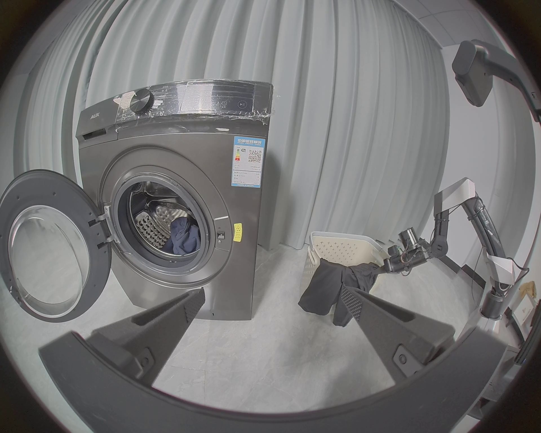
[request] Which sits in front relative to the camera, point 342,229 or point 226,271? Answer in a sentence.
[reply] Of point 342,229 and point 226,271, the shallower in depth is point 226,271.
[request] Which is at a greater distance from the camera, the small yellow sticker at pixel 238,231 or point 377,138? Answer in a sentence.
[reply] Of the two, the small yellow sticker at pixel 238,231 and point 377,138, the farther is point 377,138.
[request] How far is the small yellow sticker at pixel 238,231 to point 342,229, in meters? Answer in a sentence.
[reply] The direct distance between the small yellow sticker at pixel 238,231 and point 342,229 works out to 1.020 meters.
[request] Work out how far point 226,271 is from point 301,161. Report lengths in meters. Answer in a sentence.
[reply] Point 226,271 and point 301,161 sit about 0.798 meters from each other.
